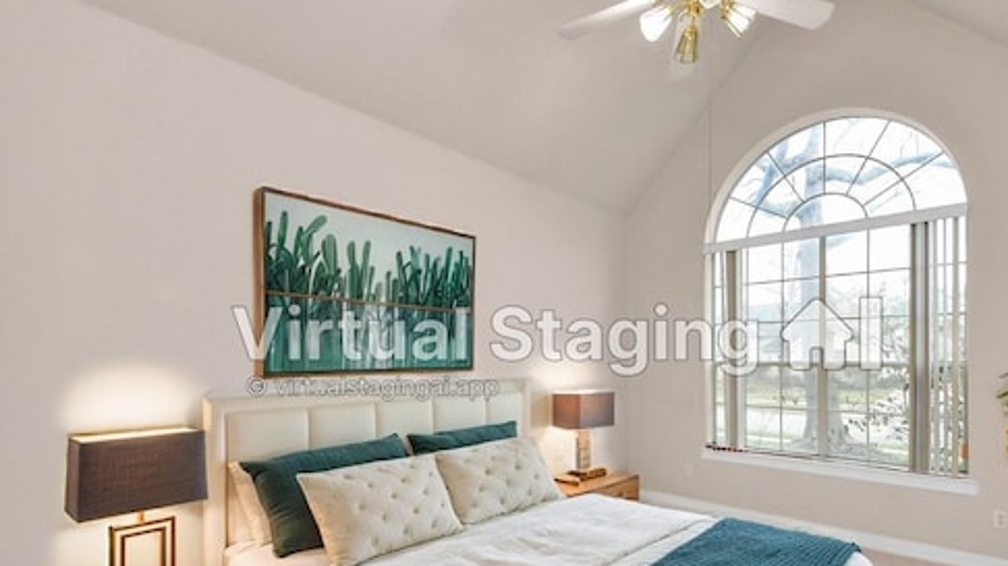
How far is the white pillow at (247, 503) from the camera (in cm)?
248.8
